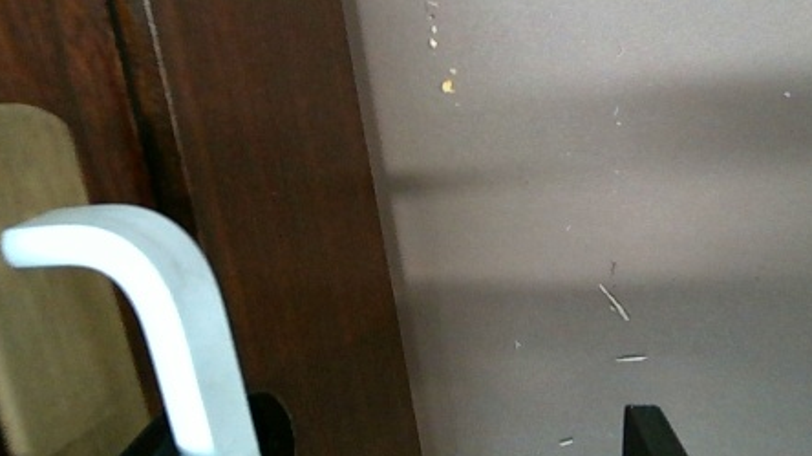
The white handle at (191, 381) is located 2.4 inches from the end effector's fingertips.
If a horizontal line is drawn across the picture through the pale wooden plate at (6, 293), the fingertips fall below it.
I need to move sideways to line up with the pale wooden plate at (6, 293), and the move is 2.8 inches to the left.
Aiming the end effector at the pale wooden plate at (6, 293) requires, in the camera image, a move up.
